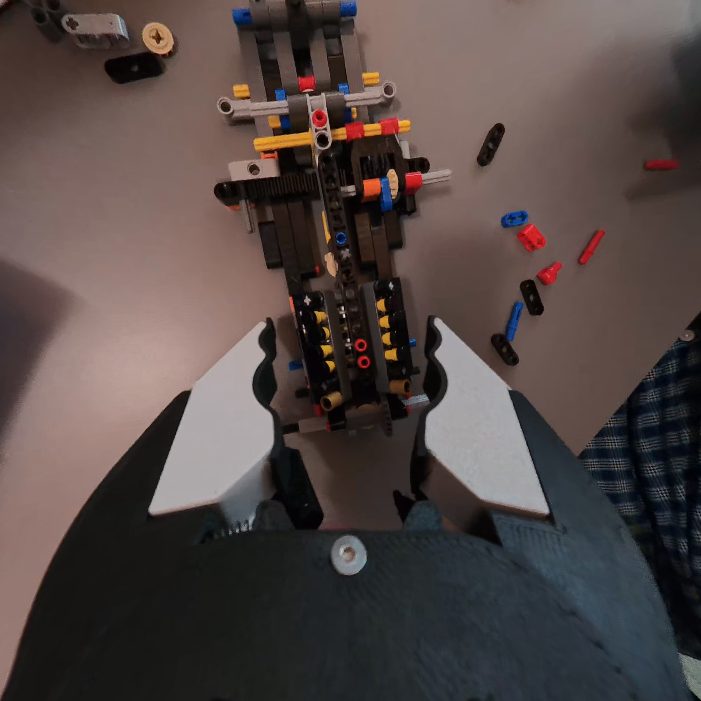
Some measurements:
For my depth test, please say which of the surface at (316, 689) and the surface at (665, 468) is the farther object.
=> surface at (665, 468)
Find the depth of the surface at (62, 184). Use cm. A rough figure will do. Number only.
=> 14
So how far away from us is the surface at (686, 560) in this picture in cm? A rough figure will do. Number only.
=> 24
Determine the distance from the surface at (316, 689) to the surface at (624, 227). Use cm. A rough figure will do. Number only.
=> 27
Would the surface at (528, 488) be farther from the viewpoint than the surface at (624, 227)? Return a boolean.
=> false
how far away is the surface at (401, 368) from the camera in this shot
Use cm. A rough figure will do. Number only.
=> 14
